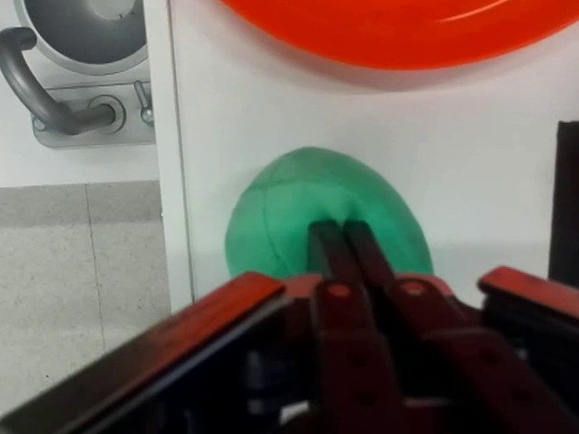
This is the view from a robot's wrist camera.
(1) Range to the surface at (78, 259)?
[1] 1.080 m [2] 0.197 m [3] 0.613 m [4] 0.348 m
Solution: [1] 1.080 m
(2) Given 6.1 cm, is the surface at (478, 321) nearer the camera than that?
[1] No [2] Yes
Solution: [1] No
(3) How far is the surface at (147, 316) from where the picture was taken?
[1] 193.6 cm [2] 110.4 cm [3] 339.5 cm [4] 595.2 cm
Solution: [2] 110.4 cm
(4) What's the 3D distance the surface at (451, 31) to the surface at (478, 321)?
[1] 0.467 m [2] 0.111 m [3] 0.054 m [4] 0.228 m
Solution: [2] 0.111 m
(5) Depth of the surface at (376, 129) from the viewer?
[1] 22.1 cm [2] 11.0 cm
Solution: [1] 22.1 cm
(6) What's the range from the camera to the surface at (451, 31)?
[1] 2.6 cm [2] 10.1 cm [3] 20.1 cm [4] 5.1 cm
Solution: [3] 20.1 cm
